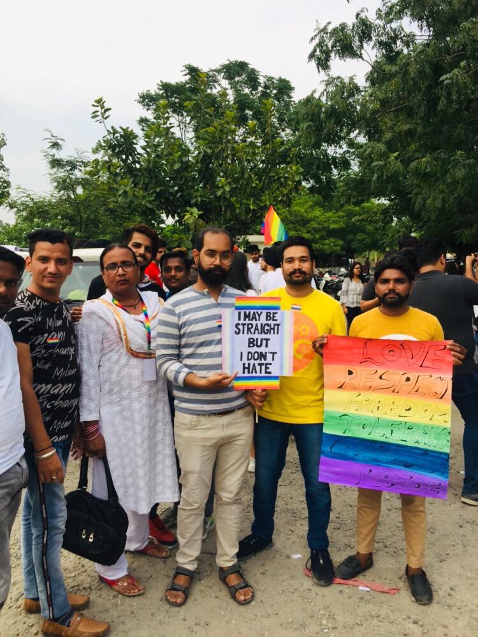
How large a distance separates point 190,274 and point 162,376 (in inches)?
100

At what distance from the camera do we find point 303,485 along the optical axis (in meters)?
4.49

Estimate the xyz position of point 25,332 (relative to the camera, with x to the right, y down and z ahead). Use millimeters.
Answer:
(-1055, 71, 2377)

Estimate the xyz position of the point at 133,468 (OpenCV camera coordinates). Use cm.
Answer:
(-67, 95, 305)

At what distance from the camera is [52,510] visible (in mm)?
2539

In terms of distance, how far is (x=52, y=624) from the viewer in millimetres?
2611

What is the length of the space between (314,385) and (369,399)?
1.15 feet

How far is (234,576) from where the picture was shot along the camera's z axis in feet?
9.99

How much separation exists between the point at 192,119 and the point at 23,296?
5710mm

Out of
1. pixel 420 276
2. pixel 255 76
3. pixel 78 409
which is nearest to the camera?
pixel 78 409

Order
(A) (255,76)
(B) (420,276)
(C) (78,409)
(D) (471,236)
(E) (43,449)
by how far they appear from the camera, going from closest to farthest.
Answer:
1. (E) (43,449)
2. (C) (78,409)
3. (B) (420,276)
4. (D) (471,236)
5. (A) (255,76)

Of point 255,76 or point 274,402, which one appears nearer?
point 274,402

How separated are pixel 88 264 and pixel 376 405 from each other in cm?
506

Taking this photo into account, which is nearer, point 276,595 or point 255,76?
point 276,595

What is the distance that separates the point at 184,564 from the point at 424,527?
1526mm

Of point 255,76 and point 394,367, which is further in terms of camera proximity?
point 255,76

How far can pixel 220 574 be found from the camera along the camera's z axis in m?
3.11

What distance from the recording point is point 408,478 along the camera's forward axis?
2918 mm

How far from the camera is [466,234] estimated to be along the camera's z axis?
16.0 metres

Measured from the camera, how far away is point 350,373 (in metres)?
2.99

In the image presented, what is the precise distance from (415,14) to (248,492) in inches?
534

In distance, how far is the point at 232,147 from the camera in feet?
22.0

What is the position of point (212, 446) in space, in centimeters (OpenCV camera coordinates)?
(-16, 78, 292)
